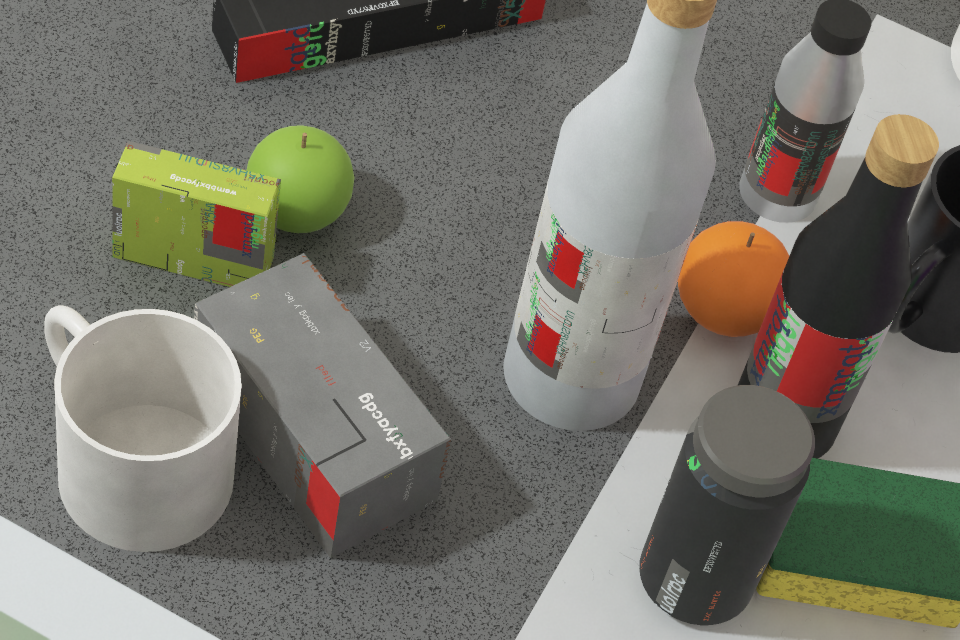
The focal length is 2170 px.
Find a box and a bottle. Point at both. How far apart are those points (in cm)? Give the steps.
Box: pixel (193, 215), depth ≈ 114.4 cm
Bottle: pixel (844, 283), depth ≈ 104.8 cm
Difference across the image ≈ 32.9 cm
Depth difference = 114.4 - 104.8 = 9.6 cm
Straight-line distance = sqrt(difference across the image^2 + depth difference^2) = sqrt(32.9^2 + 9.6^2) = 34.3 cm
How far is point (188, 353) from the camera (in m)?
1.087
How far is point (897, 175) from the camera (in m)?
0.998
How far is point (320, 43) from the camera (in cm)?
127.7
